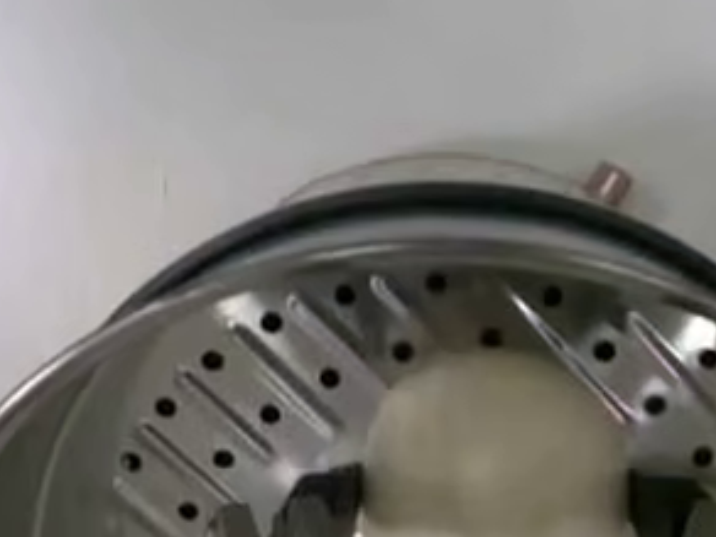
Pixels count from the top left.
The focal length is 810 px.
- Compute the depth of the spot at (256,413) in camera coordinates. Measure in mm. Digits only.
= 263
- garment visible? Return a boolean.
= False
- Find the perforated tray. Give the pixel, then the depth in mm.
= (214,418), 266 millimeters
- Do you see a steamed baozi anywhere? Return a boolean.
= True
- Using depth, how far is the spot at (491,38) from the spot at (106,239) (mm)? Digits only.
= 208
